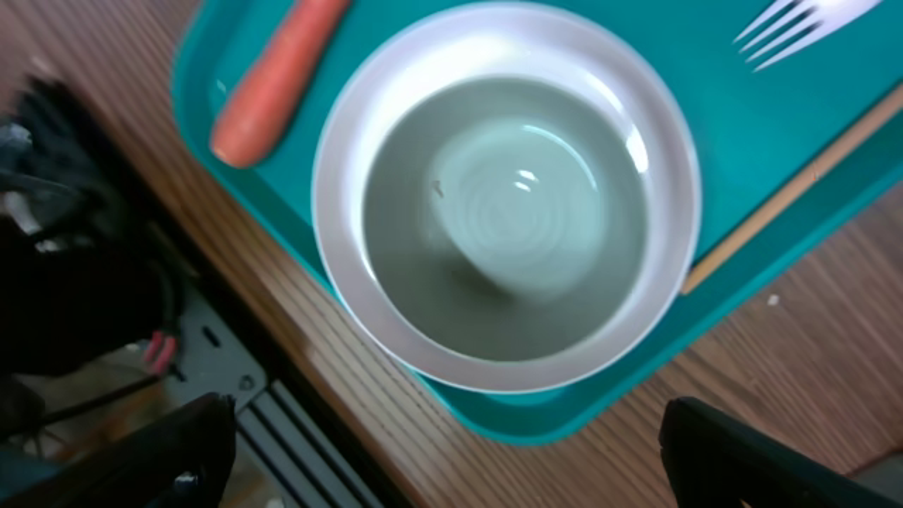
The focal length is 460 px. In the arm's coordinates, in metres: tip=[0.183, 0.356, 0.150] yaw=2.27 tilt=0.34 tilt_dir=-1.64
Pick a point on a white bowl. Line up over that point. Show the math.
White bowl: pixel (510, 212)
Where the gripper would land: (521, 265)
Error right in the image ≈ -0.007 m
Error up in the image ≈ 0.028 m
Image right, in the arm's axes = (cos(yaw), sin(yaw)) = (cos(2.27), sin(2.27)) = (-0.644, 0.765)
Image up, in the arm's axes = (-sin(yaw), cos(yaw)) = (-0.765, -0.644)
Move = error right × image right + error up × image up = -0.007 × (-0.644, 0.765) + 0.028 × (-0.765, -0.644) = (-0.017, -0.023) m
New position = tip + move = (0.183, 0.356) + (-0.017, -0.023) = (0.166, 0.333) m
Distance to move = √((-0.017)² + (-0.023)²) = 0.029 m
Lined up already (within 0.02 m)? 0.029 ≥ 0.02, so no
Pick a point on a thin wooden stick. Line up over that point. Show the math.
Thin wooden stick: pixel (790, 184)
Where the gripper would land: (521, 265)
Error right in the image ≈ 0.117 m
Error up in the image ≈ 0.044 m
Image right, in the arm's axes = (cos(yaw), sin(yaw)) = (cos(2.27), sin(2.27)) = (-0.644, 0.765)
Image up, in the arm's axes = (-sin(yaw), cos(yaw)) = (-0.765, -0.644)
Move = error right × image right + error up × image up = 0.117 × (-0.644, 0.765) + 0.044 × (-0.765, -0.644) = (-0.109, 0.061) m
New position = tip + move = (0.183, 0.356) + (-0.109, 0.061) = (0.074, 0.417) m
Distance to move = √((-0.109)² + 0.061²) = 0.125 m
Lined up already (within 0.02 m)? 0.125 ≥ 0.02, so no
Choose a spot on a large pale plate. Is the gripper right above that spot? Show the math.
Large pale plate: pixel (346, 305)
Where the gripper would land: (521, 265)
Error right in the image ≈ -0.091 m
Error up in the image ≈ -0.024 m
Image right, in the arm's axes = (cos(yaw), sin(yaw)) = (cos(2.27), sin(2.27)) = (-0.644, 0.765)
Image up, in the arm's axes = (-sin(yaw), cos(yaw)) = (-0.765, -0.644)
Move = error right × image right + error up × image up = -0.091 × (-0.644, 0.765) + (-0.024) × (-0.765, -0.644) = (0.077, -0.054) m
New position = tip + move = (0.183, 0.356) + (0.077, -0.054) = (0.260, 0.302) m
Distance to move = √(0.077² + (-0.054)²) = 0.094 m
Lined up (within 0.02 m)? 0.094 ≥ 0.02, so no
